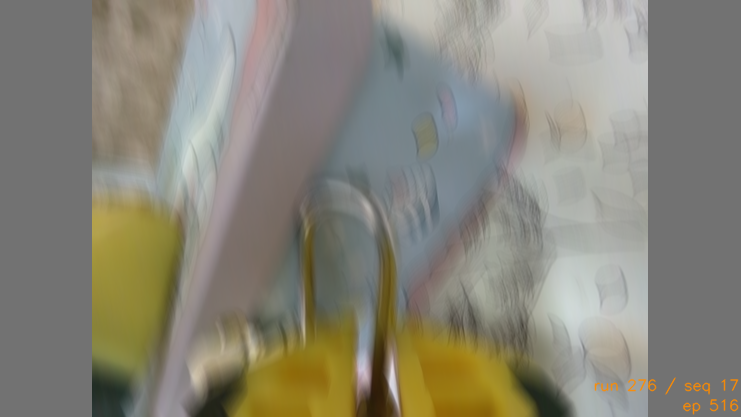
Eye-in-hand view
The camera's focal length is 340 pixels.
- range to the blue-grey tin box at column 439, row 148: 0.085 m
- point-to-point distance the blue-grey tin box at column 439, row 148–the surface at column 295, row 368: 0.061 m
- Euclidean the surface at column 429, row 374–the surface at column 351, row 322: 0.025 m
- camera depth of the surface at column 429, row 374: 0.069 m
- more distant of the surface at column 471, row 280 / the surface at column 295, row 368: The surface at column 471, row 280
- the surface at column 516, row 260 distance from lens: 0.094 m
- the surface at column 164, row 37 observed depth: 0.478 m
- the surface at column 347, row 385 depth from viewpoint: 0.062 m
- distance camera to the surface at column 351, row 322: 0.086 m
